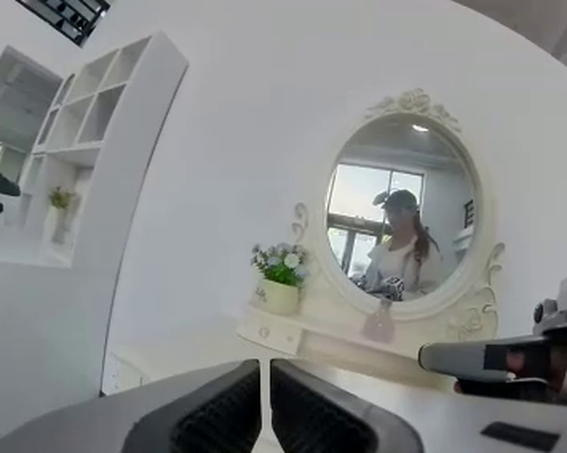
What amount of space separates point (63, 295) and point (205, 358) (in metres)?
0.738

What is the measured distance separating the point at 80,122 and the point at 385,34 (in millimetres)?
1606

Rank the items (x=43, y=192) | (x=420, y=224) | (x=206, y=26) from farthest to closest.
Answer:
(x=206, y=26)
(x=43, y=192)
(x=420, y=224)

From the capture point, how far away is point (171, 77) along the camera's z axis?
1.013 m

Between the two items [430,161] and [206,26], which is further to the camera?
[206,26]

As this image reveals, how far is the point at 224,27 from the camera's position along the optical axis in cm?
107.4

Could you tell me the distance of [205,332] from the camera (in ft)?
1.865

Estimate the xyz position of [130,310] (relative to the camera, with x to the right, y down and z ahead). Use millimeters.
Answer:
(-656, 356, 884)

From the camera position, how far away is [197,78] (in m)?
1.036

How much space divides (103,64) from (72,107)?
303 millimetres

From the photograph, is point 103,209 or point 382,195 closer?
point 382,195

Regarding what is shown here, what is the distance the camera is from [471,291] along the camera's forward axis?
1.801 ft

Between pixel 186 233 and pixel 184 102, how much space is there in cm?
64.2

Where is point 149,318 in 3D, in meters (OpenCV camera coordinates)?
(-0.541, 0.369, 0.850)

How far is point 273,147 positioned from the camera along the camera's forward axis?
824 millimetres

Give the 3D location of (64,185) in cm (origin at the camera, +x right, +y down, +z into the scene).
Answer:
(-124.7, -25.6, 107.7)

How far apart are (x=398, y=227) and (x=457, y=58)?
693 mm

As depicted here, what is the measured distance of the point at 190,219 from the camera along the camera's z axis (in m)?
0.877

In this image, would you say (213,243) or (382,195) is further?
(213,243)

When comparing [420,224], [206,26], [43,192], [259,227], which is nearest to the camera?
[420,224]

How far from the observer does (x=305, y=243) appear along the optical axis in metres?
0.704

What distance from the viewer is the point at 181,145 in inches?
38.11

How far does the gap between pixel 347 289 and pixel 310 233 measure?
0.621 feet
